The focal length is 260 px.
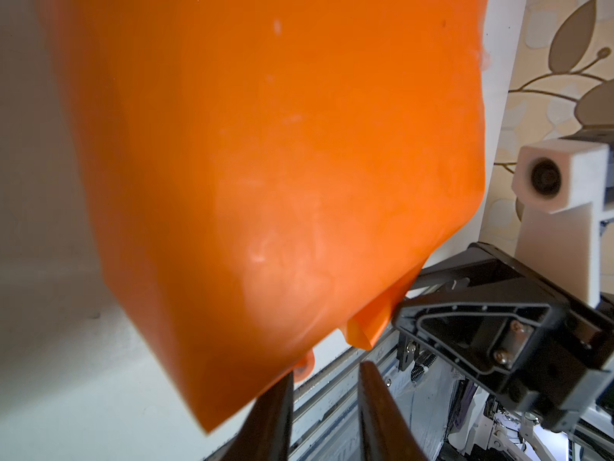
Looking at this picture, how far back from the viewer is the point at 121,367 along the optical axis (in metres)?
0.11

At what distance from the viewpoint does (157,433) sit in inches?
5.10

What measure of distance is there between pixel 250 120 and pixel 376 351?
0.29 m

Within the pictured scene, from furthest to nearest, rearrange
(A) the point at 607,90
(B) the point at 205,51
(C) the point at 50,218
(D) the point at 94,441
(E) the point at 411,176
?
(A) the point at 607,90, (D) the point at 94,441, (C) the point at 50,218, (E) the point at 411,176, (B) the point at 205,51

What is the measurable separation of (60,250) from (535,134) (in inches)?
27.85

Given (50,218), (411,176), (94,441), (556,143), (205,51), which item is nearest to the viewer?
(205,51)

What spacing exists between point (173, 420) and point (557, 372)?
204 millimetres

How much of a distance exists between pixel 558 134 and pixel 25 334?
72.7 cm

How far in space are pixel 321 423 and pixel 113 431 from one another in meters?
0.17

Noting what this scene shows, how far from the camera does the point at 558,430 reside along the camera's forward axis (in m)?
0.12

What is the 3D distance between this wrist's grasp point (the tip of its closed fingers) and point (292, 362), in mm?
26

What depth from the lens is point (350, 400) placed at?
259 mm

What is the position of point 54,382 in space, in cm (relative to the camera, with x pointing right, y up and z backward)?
(-9.0, -5.1, -10.0)

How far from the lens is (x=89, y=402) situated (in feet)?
0.35

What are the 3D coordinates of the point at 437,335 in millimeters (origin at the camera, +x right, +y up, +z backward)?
(77, -57, -144)

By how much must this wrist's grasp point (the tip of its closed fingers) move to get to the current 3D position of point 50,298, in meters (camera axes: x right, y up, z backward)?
(-0.093, 0.029, 0.000)

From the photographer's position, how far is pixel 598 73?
41.3 centimetres

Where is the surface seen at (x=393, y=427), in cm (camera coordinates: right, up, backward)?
(2.1, -4.5, -6.1)

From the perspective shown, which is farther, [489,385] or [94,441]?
[489,385]

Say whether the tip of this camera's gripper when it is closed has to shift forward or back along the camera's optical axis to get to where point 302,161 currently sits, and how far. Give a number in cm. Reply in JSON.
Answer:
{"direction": "back", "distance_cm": 4.2}

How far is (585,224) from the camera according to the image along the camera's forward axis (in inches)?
4.98

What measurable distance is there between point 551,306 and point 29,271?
0.22 meters

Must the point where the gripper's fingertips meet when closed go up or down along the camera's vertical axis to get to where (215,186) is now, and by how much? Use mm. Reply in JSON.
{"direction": "up", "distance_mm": 58}

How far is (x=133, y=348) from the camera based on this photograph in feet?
0.38

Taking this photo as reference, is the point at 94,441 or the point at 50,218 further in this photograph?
the point at 94,441

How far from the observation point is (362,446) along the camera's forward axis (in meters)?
0.07

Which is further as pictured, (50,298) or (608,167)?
(608,167)
